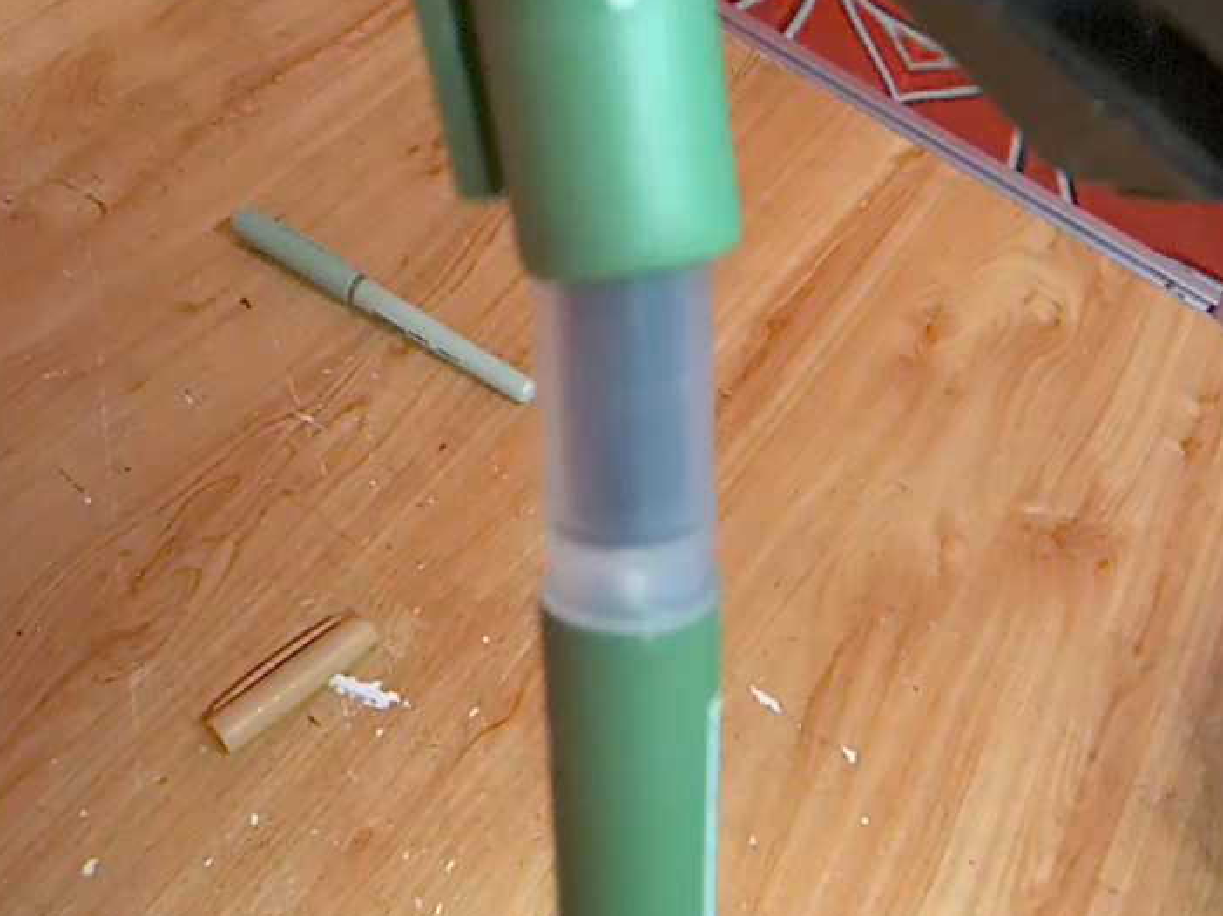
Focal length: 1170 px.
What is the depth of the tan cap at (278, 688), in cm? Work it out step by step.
Real size ≈ 6.0 cm
Endpoints: (212, 739), (368, 622)
Size in the image = √((368 − 212)² + (739 − 622)²) = 195 px
Depth = focal length × real size / size in the image = 1170 × 6.0 / 195 = 36.0 cm
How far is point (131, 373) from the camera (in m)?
0.440
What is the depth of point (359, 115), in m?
0.534
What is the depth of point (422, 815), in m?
0.371
